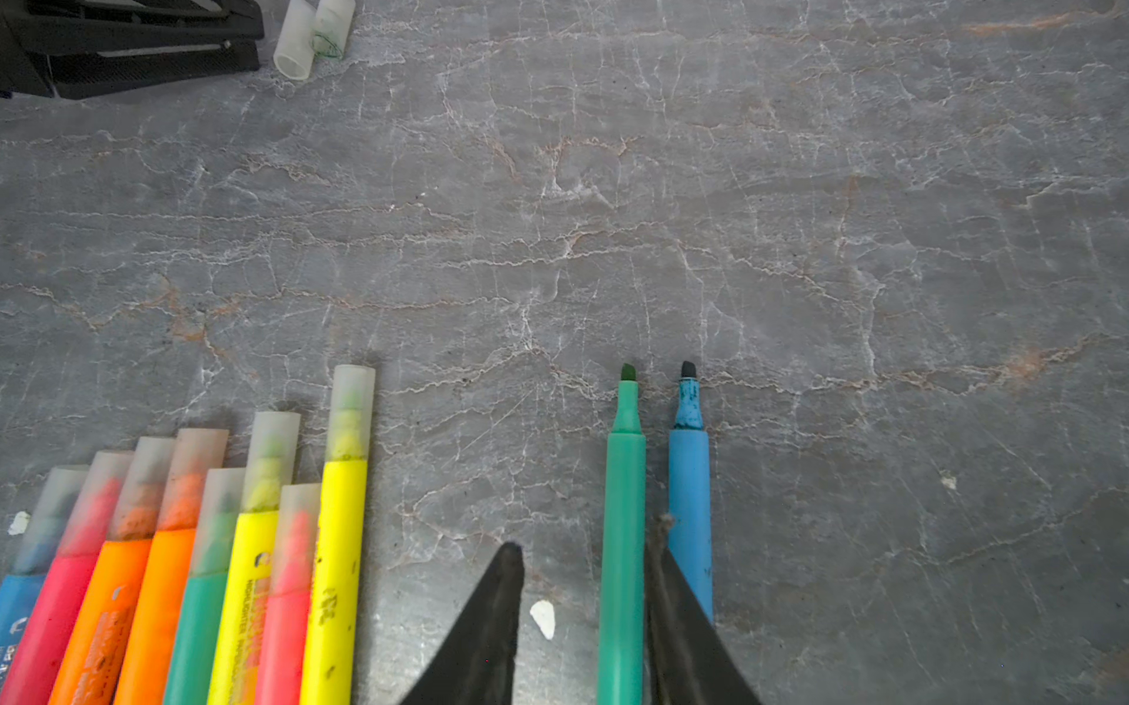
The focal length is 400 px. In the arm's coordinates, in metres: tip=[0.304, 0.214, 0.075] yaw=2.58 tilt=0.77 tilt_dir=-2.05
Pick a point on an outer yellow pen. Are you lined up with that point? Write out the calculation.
Outer yellow pen: at (331, 635)
Spot straight below the gripper: (587, 528)
Gap right in the image ≈ -0.088 m
Gap up in the image ≈ -0.031 m
Image right, in the arm's axes = (cos(yaw), sin(yaw)) = (cos(2.58), sin(2.58)) = (-0.846, 0.533)
Image up, in the arm's axes = (-sin(yaw), cos(yaw)) = (-0.533, -0.846)
Move = gap right × image right + gap up × image up = -0.088 × (-0.846, 0.533) + (-0.031) × (-0.533, -0.846) = (0.091, -0.021) m
New position = tip + move = (0.304, 0.214) + (0.091, -0.021) = (0.395, 0.193) m
Distance to move = √(0.091² + (-0.021)²) = 0.093 m
Lined up (within 0.02 m)? 0.093 ≥ 0.02, so no
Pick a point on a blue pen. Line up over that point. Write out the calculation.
Blue pen: at (691, 544)
Spot straight below the gripper: (587, 528)
Gap right in the image ≈ 0.037 m
Gap up in the image ≈ -0.004 m
Image right, in the arm's axes = (cos(yaw), sin(yaw)) = (cos(2.58), sin(2.58)) = (-0.846, 0.533)
Image up, in the arm's axes = (-sin(yaw), cos(yaw)) = (-0.533, -0.846)
Move = gap right × image right + gap up × image up = 0.037 × (-0.846, 0.533) + (-0.004) × (-0.533, -0.846) = (-0.029, 0.023) m
New position = tip + move = (0.304, 0.214) + (-0.029, 0.023) = (0.275, 0.237) m
Distance to move = √((-0.029)² + 0.023²) = 0.037 m
Lined up before the move (within 0.02 m)? 0.037 ≥ 0.02, so no
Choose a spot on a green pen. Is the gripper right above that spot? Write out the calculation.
Green pen: at (625, 495)
Spot straight below the gripper: (587, 528)
Gap right in the image ≈ 0.015 m
Gap up in the image ≈ 0.012 m
Image right, in the arm's axes = (cos(yaw), sin(yaw)) = (cos(2.58), sin(2.58)) = (-0.846, 0.533)
Image up, in the arm's axes = (-sin(yaw), cos(yaw)) = (-0.533, -0.846)
Move = gap right × image right + gap up × image up = 0.015 × (-0.846, 0.533) + 0.012 × (-0.533, -0.846) = (-0.019, -0.002) m
New position = tip + move = (0.304, 0.214) + (-0.019, -0.002) = (0.285, 0.212) m
Distance to move = √((-0.019)² + (-0.002)²) = 0.019 m
Lined up (within 0.02 m)? 0.019 < 0.02, so yes
